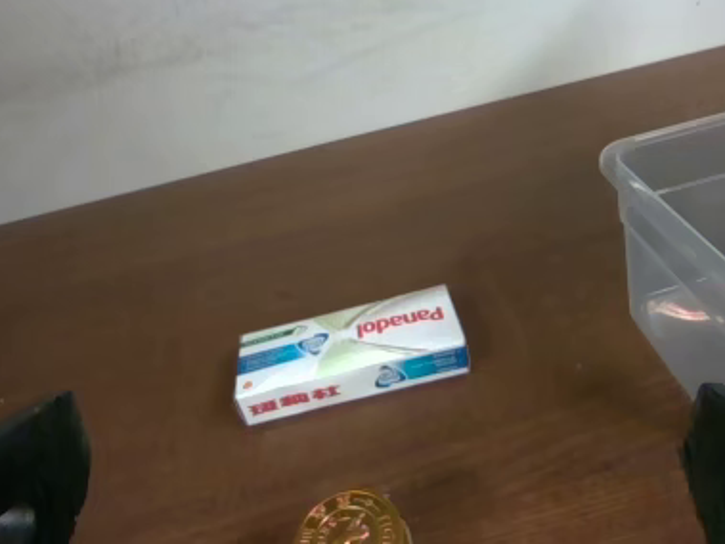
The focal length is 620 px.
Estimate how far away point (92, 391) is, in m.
0.383
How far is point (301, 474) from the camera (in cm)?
29.8
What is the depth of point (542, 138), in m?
0.548
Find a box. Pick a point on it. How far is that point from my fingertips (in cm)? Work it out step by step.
Where the fingertips would meet: pixel (386, 421), depth: about 9.5 cm
Box: pixel (375, 349), depth: about 32.6 cm
Ahead = object depth - fingertip depth = 32.6 - 9.5 = 23.1 cm
Right of the fingertips: about -0.8 cm
Down from the fingertips: about 4.4 cm
Total distance = sqrt(ahead^2 + right^2 + down^2) = sqrt(23.1^2 + (-0.8)^2 + 4.4^2) = 23.5 cm
